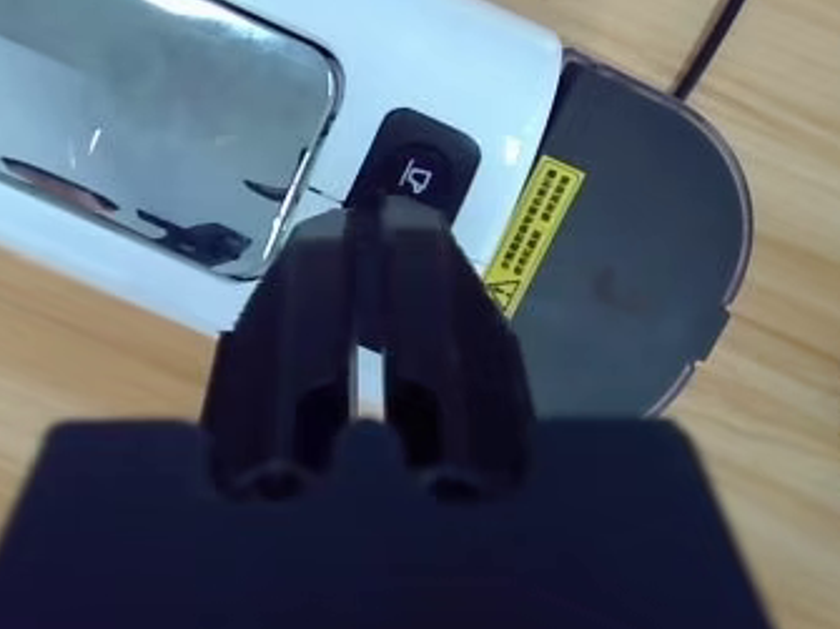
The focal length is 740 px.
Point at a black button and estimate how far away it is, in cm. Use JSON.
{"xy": [420, 159], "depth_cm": 14.1}
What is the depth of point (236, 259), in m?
0.15
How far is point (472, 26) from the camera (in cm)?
15.5
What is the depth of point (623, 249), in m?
0.20
